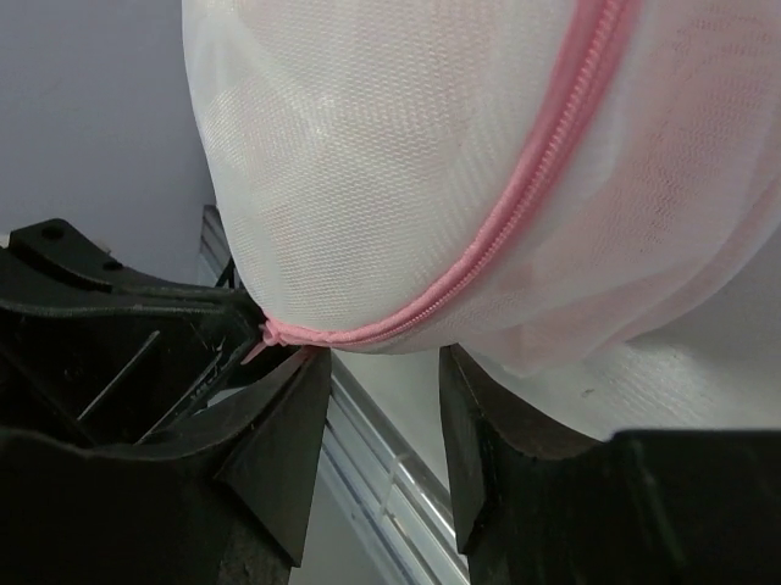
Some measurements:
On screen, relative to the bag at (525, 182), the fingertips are lower.
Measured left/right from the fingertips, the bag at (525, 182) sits 2.7 cm to the right.
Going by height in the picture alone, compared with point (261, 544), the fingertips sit higher.
